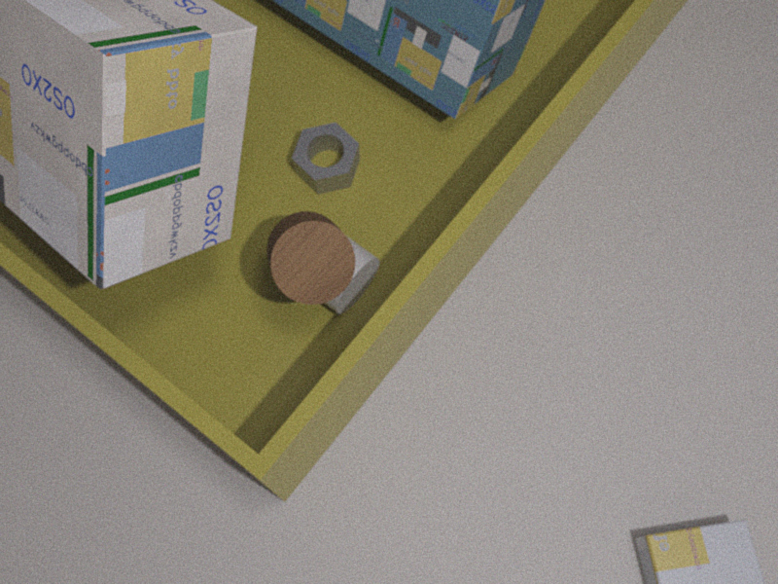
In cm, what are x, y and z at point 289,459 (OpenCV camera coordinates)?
(-4.3, 7.2, 35.8)

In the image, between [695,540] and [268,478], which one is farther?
[695,540]

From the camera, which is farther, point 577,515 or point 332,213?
point 332,213

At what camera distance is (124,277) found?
0.33 metres

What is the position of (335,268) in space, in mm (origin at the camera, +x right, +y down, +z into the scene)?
(-24, -11, 373)

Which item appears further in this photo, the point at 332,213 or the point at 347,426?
the point at 332,213

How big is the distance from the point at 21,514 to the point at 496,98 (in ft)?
1.09

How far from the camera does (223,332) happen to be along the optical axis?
1.425ft

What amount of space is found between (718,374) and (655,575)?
4.34 inches

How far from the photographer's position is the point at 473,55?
418 millimetres

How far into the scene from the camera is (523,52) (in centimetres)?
49.2

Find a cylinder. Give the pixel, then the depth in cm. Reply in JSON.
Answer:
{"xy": [310, 258], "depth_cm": 37.0}

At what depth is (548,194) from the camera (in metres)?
0.46

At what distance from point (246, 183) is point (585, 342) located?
20.3cm

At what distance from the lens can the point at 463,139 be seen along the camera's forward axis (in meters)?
0.47

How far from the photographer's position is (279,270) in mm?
369

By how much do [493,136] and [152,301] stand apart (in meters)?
0.21

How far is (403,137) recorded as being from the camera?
473 mm
